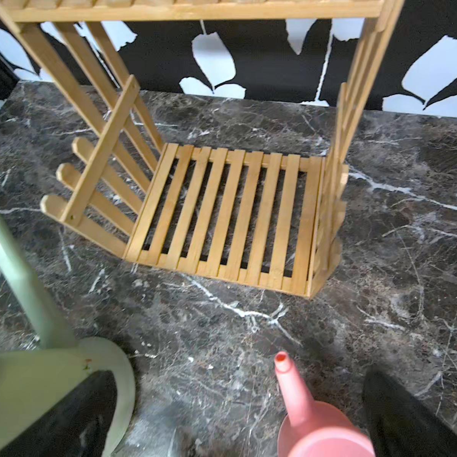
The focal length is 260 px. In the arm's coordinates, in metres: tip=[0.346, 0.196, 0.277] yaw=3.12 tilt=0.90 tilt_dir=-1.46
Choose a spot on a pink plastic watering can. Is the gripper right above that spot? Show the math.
Pink plastic watering can: at (318, 432)
Spot straight below the gripper: (269, 365)
Error right in the picture ≈ 0.044 m
Error up in the picture ≈ -0.043 m
Picture right, in the arm's axes = (cos(yaw), sin(yaw)) = (cos(3.12), sin(3.12)) = (-1.000, 0.022)
Picture up, in the arm's axes = (-sin(yaw), cos(yaw)) = (-0.022, -1.000)
Move = error right · picture right + error up · picture up = 0.044 · (-1.000, 0.022) + (-0.043) · (-0.022, -1.000) = (-0.043, 0.044) m
Target = tip + move = (0.346, 0.196) + (-0.043, 0.044) = (0.303, 0.240) m
Distance to move = √((-0.043)² + 0.044²) = 0.062 m
Lined up (within 0.02 m)? 0.062 ≥ 0.02, so no
